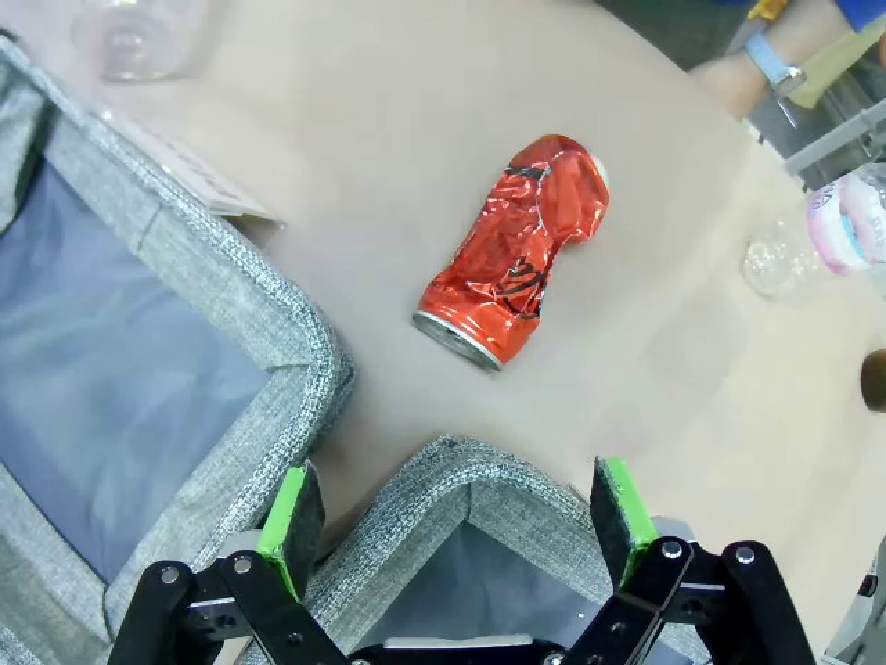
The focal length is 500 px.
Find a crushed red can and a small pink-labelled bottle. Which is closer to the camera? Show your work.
Crushed red can: pixel (515, 251), depth: about 23.2 cm
Small pink-labelled bottle: pixel (850, 222), depth: about 20.2 cm
Comparison: 20.2 < 23.2
Answer: small pink-labelled bottle
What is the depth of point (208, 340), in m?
0.239
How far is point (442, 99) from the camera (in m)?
0.283
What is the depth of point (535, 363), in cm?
26.9
